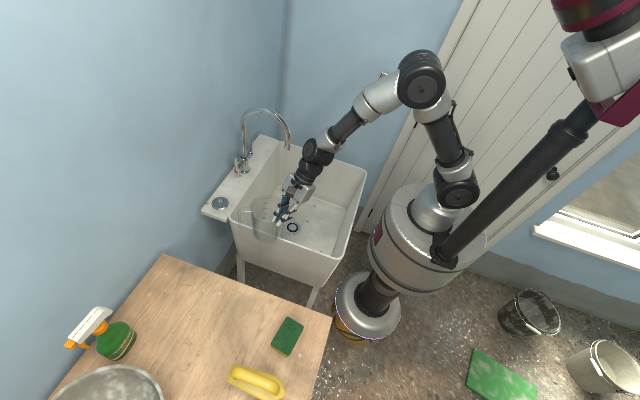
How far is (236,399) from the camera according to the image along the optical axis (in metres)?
0.77

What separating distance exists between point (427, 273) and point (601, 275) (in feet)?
5.82

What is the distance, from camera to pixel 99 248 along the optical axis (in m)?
0.70

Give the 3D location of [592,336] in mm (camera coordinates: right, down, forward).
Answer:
(1951, 977, 2066)

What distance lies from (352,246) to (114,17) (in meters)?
1.90

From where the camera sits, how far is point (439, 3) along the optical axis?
113.1 centimetres

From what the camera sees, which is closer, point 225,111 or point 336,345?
point 225,111

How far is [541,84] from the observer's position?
122.4 cm

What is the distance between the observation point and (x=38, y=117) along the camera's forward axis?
474 mm

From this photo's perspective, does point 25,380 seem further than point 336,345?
No

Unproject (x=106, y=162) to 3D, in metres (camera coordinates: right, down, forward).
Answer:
(-0.471, -0.083, 0.637)

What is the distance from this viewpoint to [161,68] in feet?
2.29

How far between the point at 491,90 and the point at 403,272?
939 millimetres

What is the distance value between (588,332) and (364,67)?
2.45 meters

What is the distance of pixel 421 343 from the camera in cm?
182.2

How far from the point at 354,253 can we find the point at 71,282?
5.653 ft

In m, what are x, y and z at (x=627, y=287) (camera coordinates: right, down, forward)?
(2.005, 0.570, 1.881)

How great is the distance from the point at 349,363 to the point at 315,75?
63.51 inches

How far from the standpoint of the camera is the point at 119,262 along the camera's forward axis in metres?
0.79

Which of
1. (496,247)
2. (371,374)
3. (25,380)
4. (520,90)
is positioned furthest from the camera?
(496,247)

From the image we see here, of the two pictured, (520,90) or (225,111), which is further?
(520,90)

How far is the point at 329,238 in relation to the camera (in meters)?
1.54

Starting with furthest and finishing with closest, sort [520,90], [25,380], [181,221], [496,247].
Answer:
[496,247], [520,90], [181,221], [25,380]
